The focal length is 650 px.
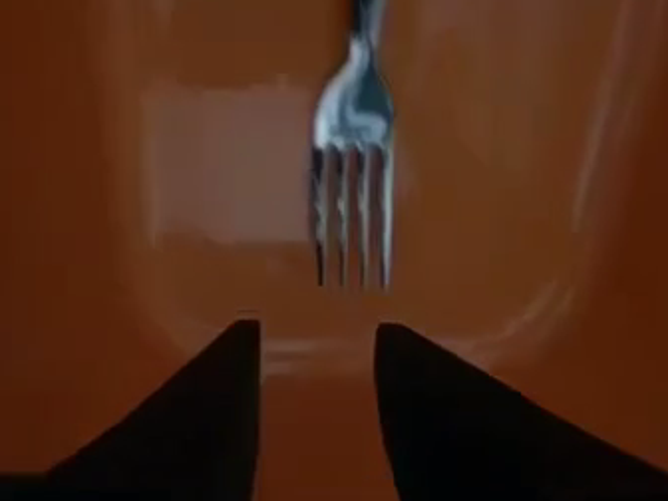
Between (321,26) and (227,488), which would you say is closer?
(227,488)

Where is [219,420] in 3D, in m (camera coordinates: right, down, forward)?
(-0.012, 0.018, 0.069)

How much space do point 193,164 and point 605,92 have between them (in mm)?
126

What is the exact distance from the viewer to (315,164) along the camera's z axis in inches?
7.89

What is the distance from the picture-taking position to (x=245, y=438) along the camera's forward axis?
0.08 m

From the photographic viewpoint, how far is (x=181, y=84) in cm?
18.4

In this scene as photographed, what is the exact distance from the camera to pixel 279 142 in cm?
19.6

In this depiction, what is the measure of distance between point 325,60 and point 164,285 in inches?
3.50

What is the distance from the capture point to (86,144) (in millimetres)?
171

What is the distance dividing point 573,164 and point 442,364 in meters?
0.14

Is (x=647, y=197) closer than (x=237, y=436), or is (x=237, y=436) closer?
(x=237, y=436)

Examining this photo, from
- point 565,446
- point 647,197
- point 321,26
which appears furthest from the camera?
point 647,197

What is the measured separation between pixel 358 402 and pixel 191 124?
110 mm

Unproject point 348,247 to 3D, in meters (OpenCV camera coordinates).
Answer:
(0.004, -0.001, 0.214)

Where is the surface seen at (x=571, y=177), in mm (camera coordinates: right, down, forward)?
(75, -23, 214)

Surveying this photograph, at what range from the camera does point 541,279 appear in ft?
0.75

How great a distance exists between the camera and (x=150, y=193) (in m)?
0.20

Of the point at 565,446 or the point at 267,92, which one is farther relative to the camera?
the point at 267,92

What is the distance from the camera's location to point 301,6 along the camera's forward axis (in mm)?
179

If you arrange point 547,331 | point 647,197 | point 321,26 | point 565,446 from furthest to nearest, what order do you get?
point 547,331, point 647,197, point 321,26, point 565,446

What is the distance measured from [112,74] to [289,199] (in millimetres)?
65

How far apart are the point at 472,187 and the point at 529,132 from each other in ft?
0.08

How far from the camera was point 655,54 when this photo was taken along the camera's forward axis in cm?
19.6
